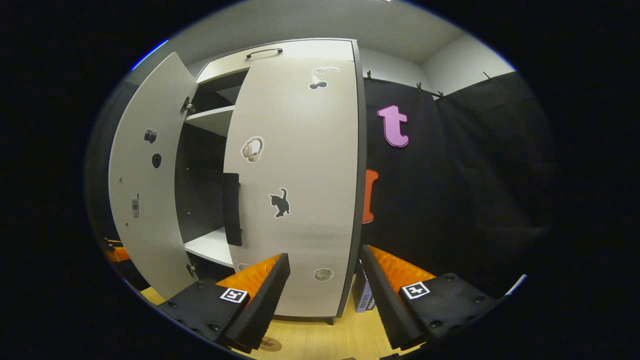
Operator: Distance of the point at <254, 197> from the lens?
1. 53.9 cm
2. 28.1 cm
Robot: 2. 28.1 cm
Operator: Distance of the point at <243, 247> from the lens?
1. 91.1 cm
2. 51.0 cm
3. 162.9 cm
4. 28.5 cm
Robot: 4. 28.5 cm
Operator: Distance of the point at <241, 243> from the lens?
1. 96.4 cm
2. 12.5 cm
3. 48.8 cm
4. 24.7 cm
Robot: 4. 24.7 cm
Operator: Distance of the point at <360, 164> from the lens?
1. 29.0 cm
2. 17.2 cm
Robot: 1. 29.0 cm
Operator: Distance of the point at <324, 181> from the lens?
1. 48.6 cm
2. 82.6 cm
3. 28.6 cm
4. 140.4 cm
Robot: 3. 28.6 cm
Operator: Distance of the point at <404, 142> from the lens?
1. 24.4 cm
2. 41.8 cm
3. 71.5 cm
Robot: 3. 71.5 cm
